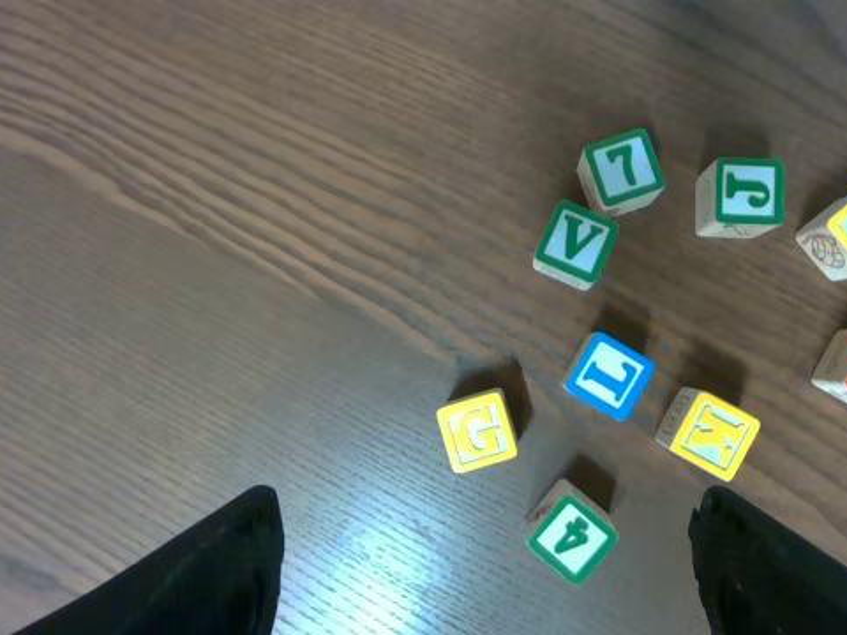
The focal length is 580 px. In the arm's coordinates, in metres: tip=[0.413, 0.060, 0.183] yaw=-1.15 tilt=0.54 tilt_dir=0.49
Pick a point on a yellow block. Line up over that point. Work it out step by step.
Yellow block: pixel (475, 425)
Going straight down, the gripper lands at: (492, 424)
Gap right in the image ≈ -0.008 m
Gap up in the image ≈ -0.001 m
Image right, in the arm's axes = (cos(yaw), sin(yaw)) = (cos(-1.15), sin(-1.15)) = (0.408, -0.913)
Image up, in the arm's axes = (-sin(yaw), cos(yaw)) = (0.913, 0.408)
Move = gap right × image right + gap up × image up = -0.008 × (0.408, -0.913) + (-0.001) × (0.913, 0.408) = (-0.004, 0.007) m
Target = tip + move = (0.413, 0.060) + (-0.004, 0.007) = (0.409, 0.067) m
Distance to move = √((-0.004)² + 0.007²) = 0.008 m
Already lined up (within 0.02 m)? 0.008 < 0.02, so yes
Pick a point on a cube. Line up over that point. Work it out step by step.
Cube: pixel (616, 168)
Going straight down, the gripper lands at: (492, 424)
Gap right in the image ≈ 0.055 m
Gap up in the image ≈ 0.116 m
Image right, in the arm's axes = (cos(yaw), sin(yaw)) = (cos(-1.15), sin(-1.15)) = (0.408, -0.913)
Image up, in the arm's axes = (-sin(yaw), cos(yaw)) = (0.913, 0.408)
Move = gap right × image right + gap up × image up = 0.055 × (0.408, -0.913) + 0.116 × (0.913, 0.408) = (0.128, -0.003) m
Target = tip + move = (0.413, 0.060) + (0.128, -0.003) = (0.541, 0.057) m
Distance to move = √(0.128² + (-0.003)²) = 0.128 m
Already lined up (within 0.02 m)? 0.128 ≥ 0.02, so no
